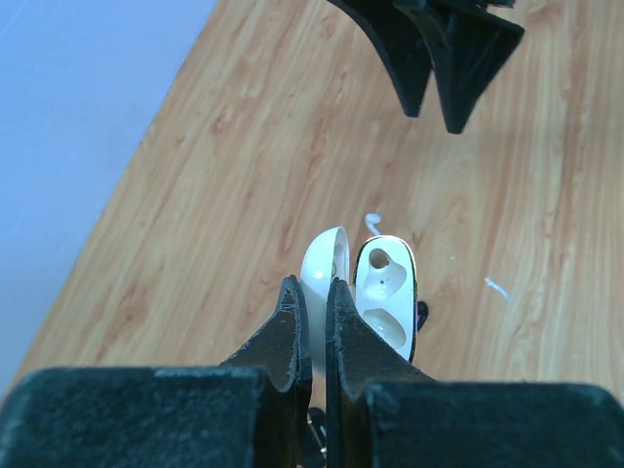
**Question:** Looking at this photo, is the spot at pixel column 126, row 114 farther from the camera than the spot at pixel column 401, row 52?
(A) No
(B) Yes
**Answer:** B

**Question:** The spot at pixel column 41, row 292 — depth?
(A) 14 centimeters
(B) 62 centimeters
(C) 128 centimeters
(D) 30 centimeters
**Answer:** B

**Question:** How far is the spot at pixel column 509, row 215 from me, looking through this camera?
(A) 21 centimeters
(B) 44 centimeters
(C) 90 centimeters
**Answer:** B

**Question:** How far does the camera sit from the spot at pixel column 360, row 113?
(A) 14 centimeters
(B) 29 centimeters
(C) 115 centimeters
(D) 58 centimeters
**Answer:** D

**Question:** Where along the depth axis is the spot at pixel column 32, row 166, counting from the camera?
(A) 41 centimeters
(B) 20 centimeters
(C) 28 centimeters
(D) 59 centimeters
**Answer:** D

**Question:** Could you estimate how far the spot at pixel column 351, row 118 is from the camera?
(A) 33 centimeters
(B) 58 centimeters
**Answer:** B

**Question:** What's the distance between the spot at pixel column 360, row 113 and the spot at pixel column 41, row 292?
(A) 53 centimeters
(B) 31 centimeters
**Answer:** A

